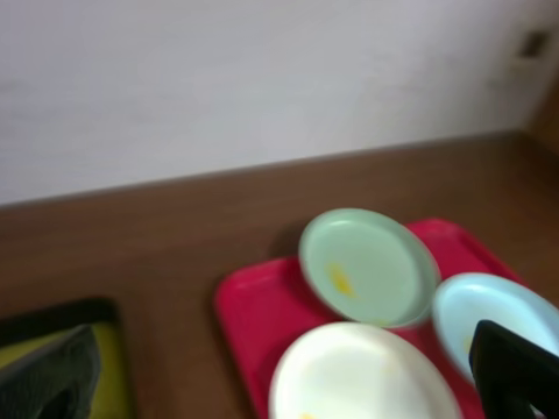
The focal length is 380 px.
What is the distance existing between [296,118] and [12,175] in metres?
0.421

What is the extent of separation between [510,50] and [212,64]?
0.637m

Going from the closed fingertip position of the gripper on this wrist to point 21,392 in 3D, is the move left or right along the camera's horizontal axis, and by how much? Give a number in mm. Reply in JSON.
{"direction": "left", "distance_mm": 49}

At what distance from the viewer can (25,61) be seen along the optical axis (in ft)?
1.389

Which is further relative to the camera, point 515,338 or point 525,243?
point 525,243

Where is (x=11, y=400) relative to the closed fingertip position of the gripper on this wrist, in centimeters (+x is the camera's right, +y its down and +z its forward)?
(-4.9, 0.0, -2.8)

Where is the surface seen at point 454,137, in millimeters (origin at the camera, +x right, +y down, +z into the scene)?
(416, -170, 885)

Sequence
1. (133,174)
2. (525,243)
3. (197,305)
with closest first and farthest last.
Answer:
(197,305) < (133,174) < (525,243)

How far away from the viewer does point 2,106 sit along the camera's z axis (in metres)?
0.443

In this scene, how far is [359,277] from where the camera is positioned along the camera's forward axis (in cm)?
50.4

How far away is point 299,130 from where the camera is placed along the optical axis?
0.666m

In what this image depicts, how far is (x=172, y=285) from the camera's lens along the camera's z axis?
467 millimetres

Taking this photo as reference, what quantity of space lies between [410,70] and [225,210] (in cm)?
42.5

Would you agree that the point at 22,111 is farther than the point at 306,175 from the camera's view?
No

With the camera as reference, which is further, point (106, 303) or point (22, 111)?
point (22, 111)

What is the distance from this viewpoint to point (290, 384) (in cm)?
38.0

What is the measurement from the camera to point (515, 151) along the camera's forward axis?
879 mm

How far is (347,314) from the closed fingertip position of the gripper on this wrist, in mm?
370

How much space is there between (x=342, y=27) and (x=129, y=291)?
478mm

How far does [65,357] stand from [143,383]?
0.335 metres

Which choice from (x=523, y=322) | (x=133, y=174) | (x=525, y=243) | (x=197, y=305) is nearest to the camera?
(x=197, y=305)

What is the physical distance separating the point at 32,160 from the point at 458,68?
74.8cm

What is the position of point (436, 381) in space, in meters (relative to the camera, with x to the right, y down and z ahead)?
(0.169, 0.186, 0.401)

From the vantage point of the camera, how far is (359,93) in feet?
2.195

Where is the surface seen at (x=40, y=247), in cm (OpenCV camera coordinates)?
(-30.4, 4.8, 48.3)

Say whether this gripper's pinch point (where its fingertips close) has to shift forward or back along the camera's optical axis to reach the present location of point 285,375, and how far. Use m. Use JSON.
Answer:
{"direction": "forward", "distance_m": 0.287}

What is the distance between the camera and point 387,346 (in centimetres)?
42.7
